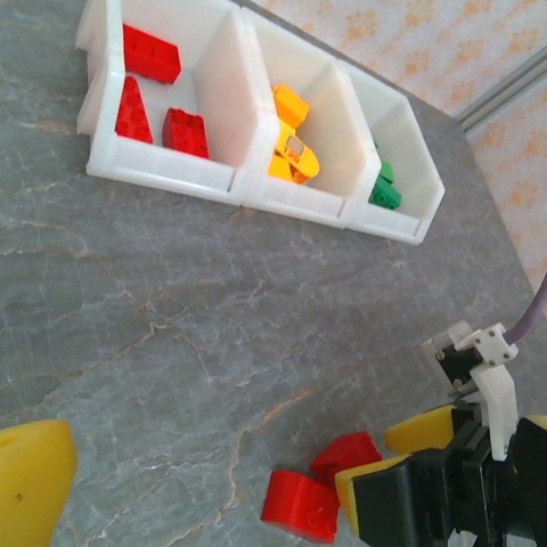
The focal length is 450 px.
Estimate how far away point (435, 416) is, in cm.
33.9
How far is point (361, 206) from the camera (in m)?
0.43
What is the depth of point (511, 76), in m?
0.83
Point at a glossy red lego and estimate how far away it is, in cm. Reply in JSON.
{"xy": [302, 507], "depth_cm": 28.9}
